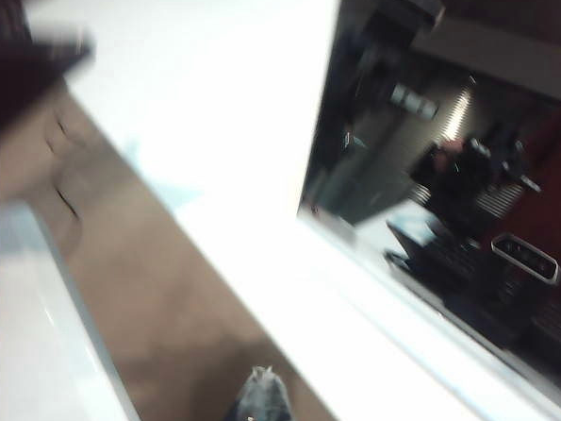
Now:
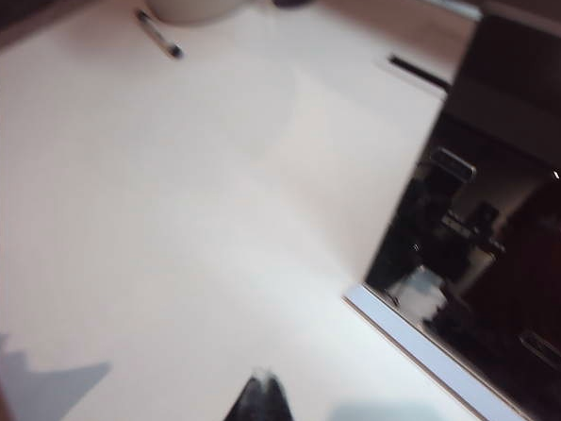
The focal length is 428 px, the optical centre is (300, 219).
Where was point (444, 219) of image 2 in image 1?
out of view
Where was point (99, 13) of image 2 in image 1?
out of view
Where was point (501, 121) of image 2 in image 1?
out of view
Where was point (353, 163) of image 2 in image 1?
out of view
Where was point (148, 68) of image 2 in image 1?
out of view
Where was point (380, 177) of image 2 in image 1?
out of view
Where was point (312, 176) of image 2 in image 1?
out of view
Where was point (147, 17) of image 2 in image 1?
out of view
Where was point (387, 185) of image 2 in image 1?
out of view
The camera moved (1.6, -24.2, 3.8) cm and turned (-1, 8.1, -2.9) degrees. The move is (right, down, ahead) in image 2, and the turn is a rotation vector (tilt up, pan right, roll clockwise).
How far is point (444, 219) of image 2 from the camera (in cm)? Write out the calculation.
In image 1: out of view, so can't triangulate
Depth ≈ 31.9 cm
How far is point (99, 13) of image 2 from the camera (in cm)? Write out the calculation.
In image 1: out of view, so can't triangulate
Depth ≈ 72.7 cm
